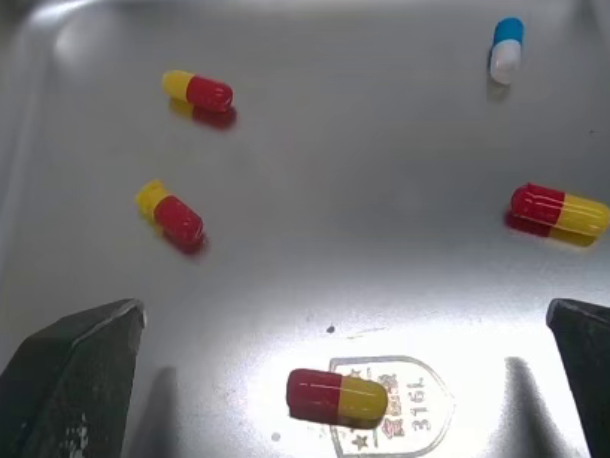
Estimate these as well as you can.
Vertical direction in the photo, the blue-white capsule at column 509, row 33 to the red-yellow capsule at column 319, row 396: down.
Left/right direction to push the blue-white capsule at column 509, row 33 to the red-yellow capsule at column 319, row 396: left.
